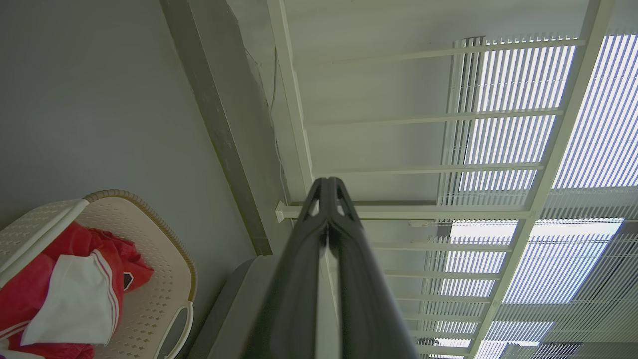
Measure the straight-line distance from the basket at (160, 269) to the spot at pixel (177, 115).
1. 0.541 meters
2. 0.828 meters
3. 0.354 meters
3. 0.354 meters
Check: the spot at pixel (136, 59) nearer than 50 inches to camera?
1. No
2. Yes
2. Yes
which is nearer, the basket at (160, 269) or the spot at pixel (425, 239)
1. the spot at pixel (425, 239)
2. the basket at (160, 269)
2. the basket at (160, 269)
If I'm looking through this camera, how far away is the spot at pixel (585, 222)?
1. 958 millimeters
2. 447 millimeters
1. 958 millimeters
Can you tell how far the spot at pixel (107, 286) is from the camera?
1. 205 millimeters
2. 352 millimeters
2. 352 millimeters
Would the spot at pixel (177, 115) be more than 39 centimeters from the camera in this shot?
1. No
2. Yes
2. Yes
